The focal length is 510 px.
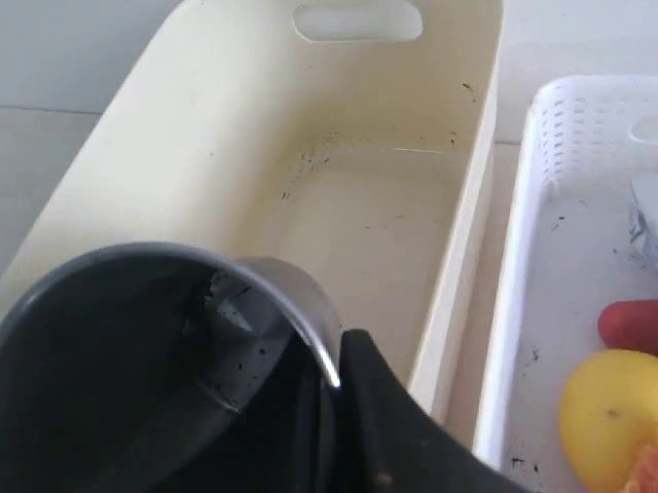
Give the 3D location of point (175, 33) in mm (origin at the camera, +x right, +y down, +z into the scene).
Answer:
(-82, -104, 275)

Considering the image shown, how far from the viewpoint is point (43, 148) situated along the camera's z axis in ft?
1.66

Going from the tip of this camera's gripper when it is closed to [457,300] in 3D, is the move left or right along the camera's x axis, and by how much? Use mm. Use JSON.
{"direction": "right", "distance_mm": 52}

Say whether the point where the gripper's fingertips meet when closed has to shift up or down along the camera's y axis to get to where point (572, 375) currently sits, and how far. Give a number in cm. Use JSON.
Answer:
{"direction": "down", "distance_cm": 3.2}

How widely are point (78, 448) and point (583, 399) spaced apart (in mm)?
187

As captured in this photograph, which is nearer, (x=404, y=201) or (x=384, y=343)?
(x=384, y=343)

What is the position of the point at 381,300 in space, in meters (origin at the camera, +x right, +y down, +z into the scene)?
(0.033, 0.045, 0.306)

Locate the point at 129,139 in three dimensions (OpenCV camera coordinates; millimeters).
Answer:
(-101, -44, 260)

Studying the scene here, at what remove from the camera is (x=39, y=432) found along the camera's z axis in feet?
0.37

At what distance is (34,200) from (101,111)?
10.4cm

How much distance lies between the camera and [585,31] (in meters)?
0.25

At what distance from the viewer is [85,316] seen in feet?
0.40

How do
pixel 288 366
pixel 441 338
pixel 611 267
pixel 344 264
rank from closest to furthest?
1. pixel 288 366
2. pixel 441 338
3. pixel 611 267
4. pixel 344 264

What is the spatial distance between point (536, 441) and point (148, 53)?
0.27m

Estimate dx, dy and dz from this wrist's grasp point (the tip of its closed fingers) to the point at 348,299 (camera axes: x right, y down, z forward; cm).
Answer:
(1.2, 1.2, 19.3)

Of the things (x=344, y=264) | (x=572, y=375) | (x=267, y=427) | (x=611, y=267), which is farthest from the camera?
(x=344, y=264)

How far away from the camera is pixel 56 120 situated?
52.2 centimetres

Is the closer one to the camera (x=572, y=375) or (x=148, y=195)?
(x=572, y=375)

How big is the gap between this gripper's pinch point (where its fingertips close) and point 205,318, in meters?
0.06

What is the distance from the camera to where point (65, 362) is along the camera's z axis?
11.9 cm

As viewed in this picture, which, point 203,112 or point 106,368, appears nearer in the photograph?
point 106,368

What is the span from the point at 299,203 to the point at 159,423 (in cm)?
23.2

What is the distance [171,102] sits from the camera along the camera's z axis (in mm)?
280

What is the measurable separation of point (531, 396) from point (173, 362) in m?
0.19

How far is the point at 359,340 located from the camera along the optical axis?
0.11m

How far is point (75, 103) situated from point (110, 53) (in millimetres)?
122

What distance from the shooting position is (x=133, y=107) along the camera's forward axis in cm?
26.0
